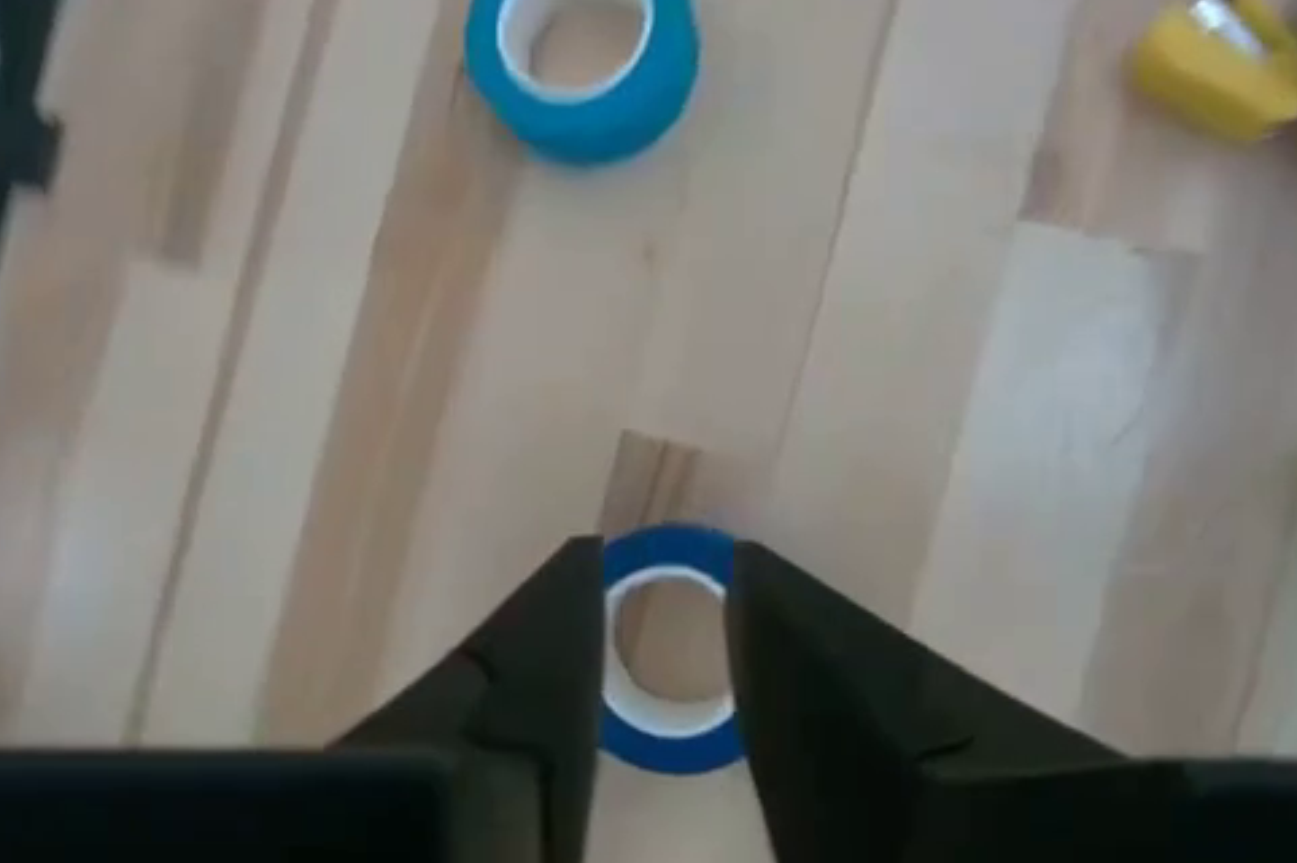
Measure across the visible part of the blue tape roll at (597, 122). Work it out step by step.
Real size ~ 6.3 cm
Edge pixels: (465, 49), (697, 49)
Size in the image = 697 - 465 = 232 px
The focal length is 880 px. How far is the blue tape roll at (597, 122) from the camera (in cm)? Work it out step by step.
Depth = focal length * real size / size in the image = 880 * 6.3 / 232 = 23.9 cm
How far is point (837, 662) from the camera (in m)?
0.072
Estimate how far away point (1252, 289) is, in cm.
21.3
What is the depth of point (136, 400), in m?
0.287
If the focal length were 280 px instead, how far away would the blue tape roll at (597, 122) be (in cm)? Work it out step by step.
Depth = focal length * real size / size in the image = 280 * 6.3 / 232 = 7.6 cm
